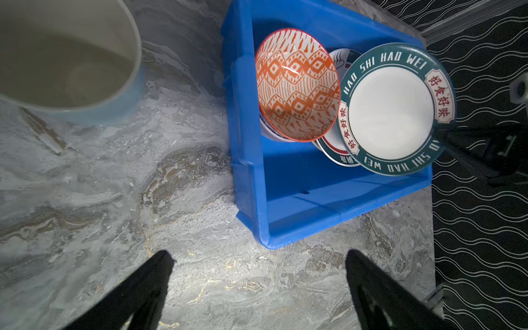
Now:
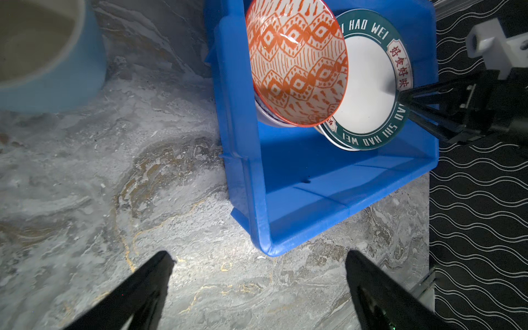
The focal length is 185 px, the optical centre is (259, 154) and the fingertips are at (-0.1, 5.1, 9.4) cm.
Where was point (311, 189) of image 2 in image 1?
[309, 199]
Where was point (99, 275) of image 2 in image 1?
[124, 261]
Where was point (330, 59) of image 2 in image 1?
[325, 87]
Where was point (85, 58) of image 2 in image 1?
[135, 87]
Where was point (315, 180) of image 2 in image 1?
[314, 191]
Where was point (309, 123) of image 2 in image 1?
[305, 139]
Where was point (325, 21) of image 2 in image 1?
[320, 56]
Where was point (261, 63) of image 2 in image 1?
[267, 88]
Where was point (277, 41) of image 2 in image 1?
[281, 71]
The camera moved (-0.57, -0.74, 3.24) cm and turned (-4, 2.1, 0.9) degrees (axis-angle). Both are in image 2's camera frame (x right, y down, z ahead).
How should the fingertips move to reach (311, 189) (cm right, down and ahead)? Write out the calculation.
Same point in image 1: (309, 199)
Lens distortion: small
With the camera's turn undone = (309, 199) rotated by (4, -2.1, -0.9) degrees = (302, 184)
Shift in x = 302 - 311 = -9 px, too small to triangulate
Estimated depth ≈ 25.2 cm
Right of the camera ≈ 7.1 cm
Down from the camera ≈ 4.5 cm
Offset = (right, down, depth) - fingertips = (7.1, 4.5, 25.2) - (-0.1, 5.1, 9.4) = (7.2, -0.6, 15.8) cm
Between the fingers? no
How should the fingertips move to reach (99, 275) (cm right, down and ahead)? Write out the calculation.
Same point in image 1: (124, 261)
Lens distortion: small
With the camera's turn undone = (124, 261) rotated by (4, -2.1, -0.9) degrees = (120, 249)
Shift in y = 249 - 275 = -26 px
Pixels from centre = 249 - 154 = 95 px
Depth = (focal length · move down - pixels from centre · move ahead) / shift = (185 · (-0.74) - 95 · 3.24) / (-26) = (-136.9 - 307.8) / (-26) = -444.7 / (-26) = 17.1 cm
Right of the camera ≈ -14.8 cm
Down from the camera ≈ 10.5 cm
Offset = (right, down, depth) - fingertips = (-14.8, 10.5, 17.1) - (-0.1, 5.1, 9.4) = (-14.7, 5.4, 7.7) cm
Between the fingers? no
